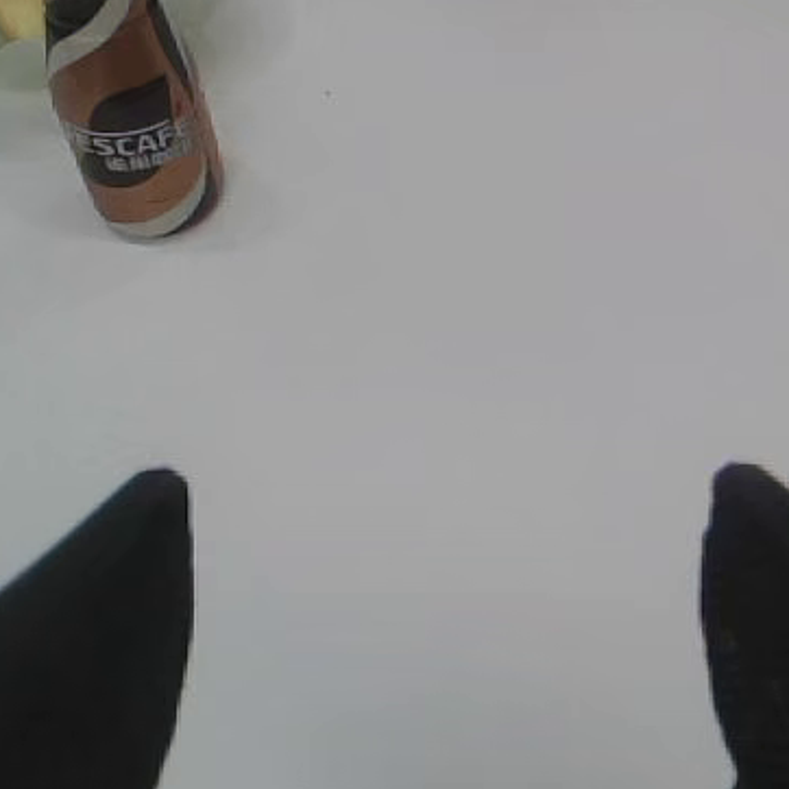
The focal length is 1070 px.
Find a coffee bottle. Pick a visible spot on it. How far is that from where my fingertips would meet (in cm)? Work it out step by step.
Where the fingertips would meet: at (446, 543), depth: about 12.0 cm
Coffee bottle: at (123, 77), depth: about 39.3 cm
Ahead = object depth - fingertip depth = 39.3 - 12.0 = 27.3 cm
Right of the fingertips: about -11.3 cm
Down from the fingertips: about -9.9 cm
Straight-line distance = sqrt(ahead^2 + right^2 + down^2) = sqrt(27.3^2 + (-11.3)^2 + (-9.9)^2) = 31.2 cm
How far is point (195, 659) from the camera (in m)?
0.350
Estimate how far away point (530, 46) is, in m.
0.533
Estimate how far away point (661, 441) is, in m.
0.395
